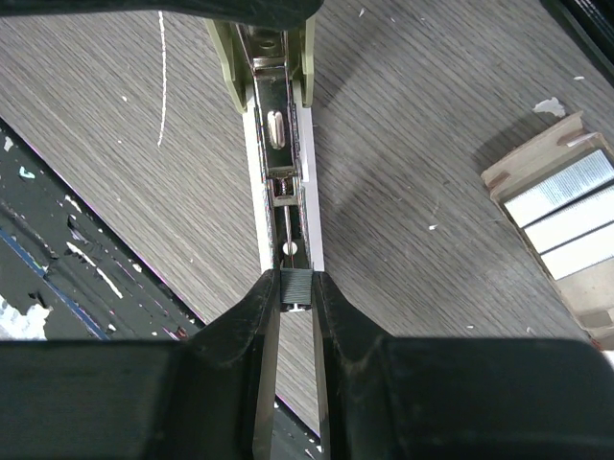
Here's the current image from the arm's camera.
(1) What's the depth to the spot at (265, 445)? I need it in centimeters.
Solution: That's 8.9 cm.
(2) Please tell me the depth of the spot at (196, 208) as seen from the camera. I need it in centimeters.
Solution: It's about 20.0 cm away.
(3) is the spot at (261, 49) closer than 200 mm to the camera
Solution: yes
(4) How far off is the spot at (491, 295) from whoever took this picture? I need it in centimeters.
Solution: Roughly 16.5 cm from the viewpoint.
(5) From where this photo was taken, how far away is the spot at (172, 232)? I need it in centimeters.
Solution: Approximately 20.9 cm.
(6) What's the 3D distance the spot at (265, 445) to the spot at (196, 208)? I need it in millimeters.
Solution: Approximately 137 mm.
